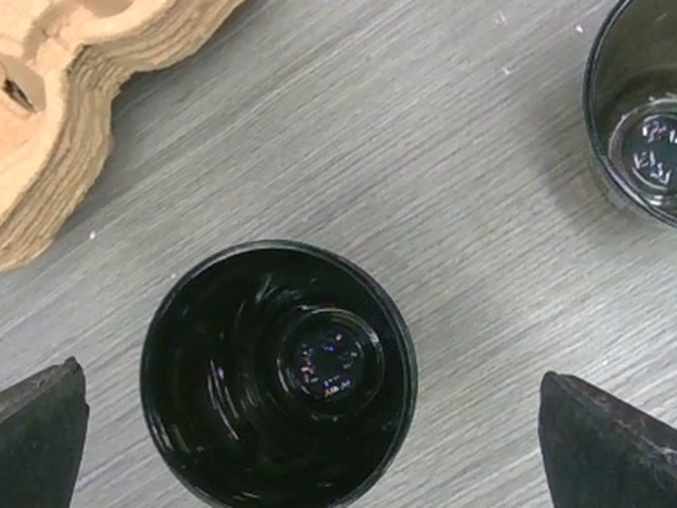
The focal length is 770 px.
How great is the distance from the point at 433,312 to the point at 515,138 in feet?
0.269

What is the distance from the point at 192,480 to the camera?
24.0 centimetres

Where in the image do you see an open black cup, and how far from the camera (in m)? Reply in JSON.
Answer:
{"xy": [277, 380], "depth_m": 0.325}

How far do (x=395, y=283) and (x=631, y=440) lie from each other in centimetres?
23.4

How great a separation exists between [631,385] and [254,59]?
218mm

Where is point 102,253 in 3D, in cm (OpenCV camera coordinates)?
(-11.3, 0.0, 36.6)

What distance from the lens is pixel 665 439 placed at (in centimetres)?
10.8

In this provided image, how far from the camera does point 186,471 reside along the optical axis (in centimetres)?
24.2

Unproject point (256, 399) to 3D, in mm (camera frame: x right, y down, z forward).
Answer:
(-33, 58, 305)

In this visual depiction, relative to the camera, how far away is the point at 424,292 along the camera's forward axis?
33.7 cm

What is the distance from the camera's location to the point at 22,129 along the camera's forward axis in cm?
33.2

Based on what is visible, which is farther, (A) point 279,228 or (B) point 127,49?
(A) point 279,228

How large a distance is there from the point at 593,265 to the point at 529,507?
10.5 centimetres

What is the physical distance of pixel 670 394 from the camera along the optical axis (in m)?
0.316

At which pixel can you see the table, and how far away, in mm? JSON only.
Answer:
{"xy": [459, 186], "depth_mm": 338}

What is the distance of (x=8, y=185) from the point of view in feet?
0.937

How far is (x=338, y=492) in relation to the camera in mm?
243

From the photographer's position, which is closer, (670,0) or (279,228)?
(670,0)
